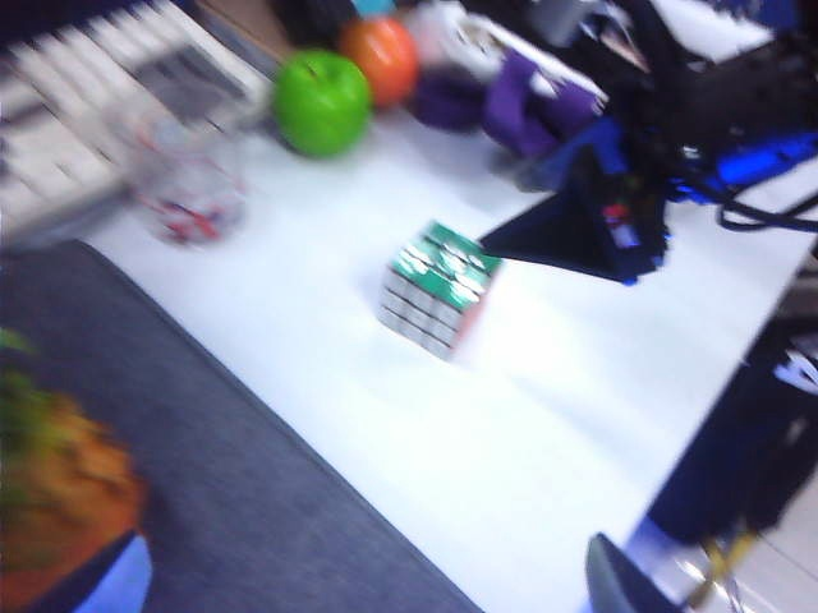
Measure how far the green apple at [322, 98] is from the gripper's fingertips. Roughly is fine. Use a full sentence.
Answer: The distance separating the green apple at [322, 98] from the fingertips is 411 millimeters.
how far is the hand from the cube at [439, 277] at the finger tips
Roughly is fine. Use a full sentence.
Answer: The distance separating the cube at [439, 277] from the fingertips is 275 millimeters.
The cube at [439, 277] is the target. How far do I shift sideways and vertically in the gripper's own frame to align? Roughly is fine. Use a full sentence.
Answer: It's 19 millimeters right and 80 millimeters down in the gripper's frame.
